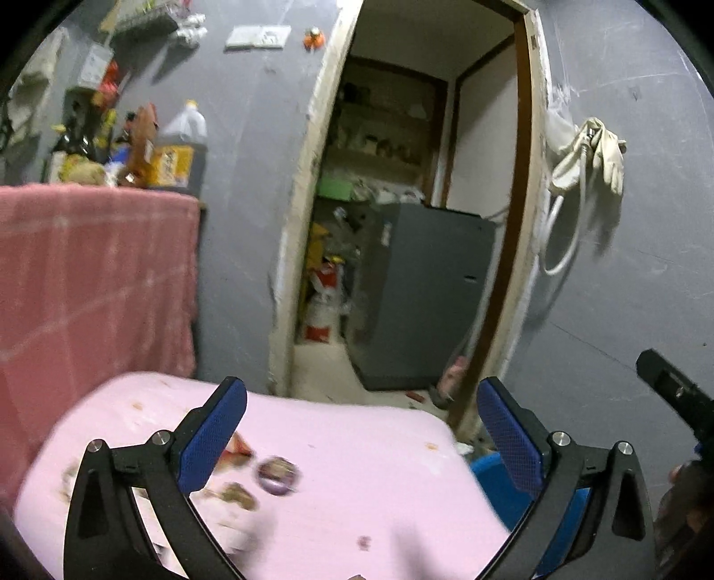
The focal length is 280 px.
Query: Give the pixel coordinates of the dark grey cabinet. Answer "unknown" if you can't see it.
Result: <424, 290>
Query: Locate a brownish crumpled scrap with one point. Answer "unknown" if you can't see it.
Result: <237, 495>
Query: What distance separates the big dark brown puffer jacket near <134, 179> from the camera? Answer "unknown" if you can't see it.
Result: unknown
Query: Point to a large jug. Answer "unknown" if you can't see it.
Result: <181, 147>
